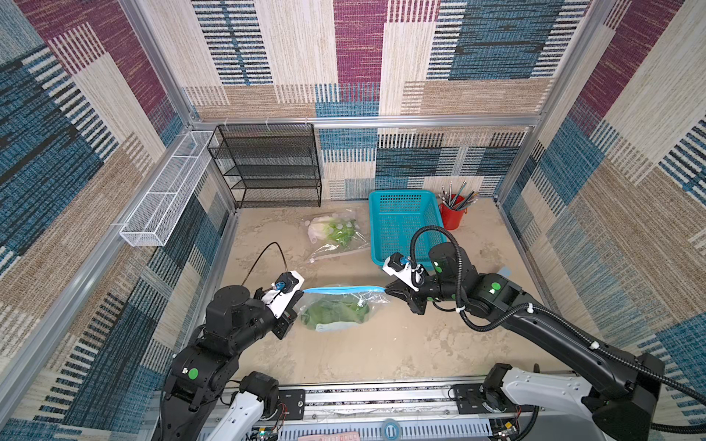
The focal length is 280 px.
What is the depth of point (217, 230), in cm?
114.8
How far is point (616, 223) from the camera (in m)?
0.705
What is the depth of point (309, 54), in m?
0.801
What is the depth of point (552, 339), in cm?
44.9
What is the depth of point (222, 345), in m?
0.460
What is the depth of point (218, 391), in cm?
43.3
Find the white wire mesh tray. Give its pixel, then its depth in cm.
(154, 220), 71.8 cm
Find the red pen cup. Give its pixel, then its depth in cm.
(453, 216), 109.4 cm
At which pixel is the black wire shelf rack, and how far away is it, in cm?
(282, 158), 110.0 cm
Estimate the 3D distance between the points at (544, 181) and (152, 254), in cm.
126.7
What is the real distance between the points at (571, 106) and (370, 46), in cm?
63.4
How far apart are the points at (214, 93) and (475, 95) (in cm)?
84.0
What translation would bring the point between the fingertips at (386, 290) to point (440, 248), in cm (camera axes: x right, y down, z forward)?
9.6, -11.5, -13.6
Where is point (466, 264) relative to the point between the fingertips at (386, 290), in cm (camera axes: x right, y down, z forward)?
13.8, -8.6, -16.4
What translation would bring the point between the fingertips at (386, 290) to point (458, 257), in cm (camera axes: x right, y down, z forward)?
11.7, -10.2, -17.9
